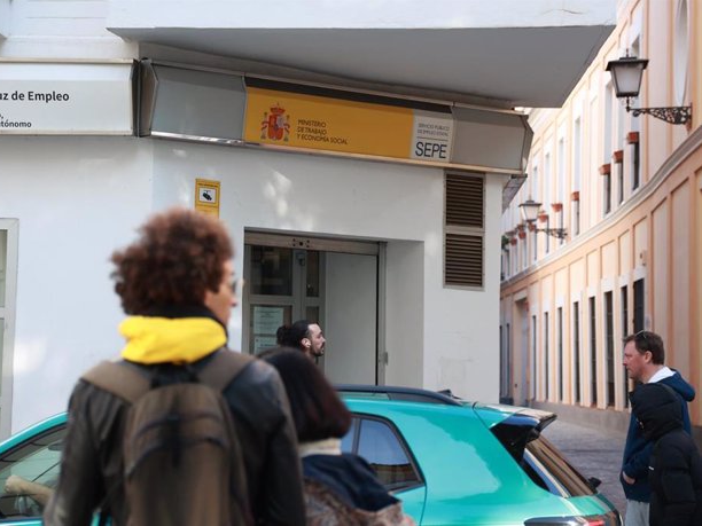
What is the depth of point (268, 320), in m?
13.266
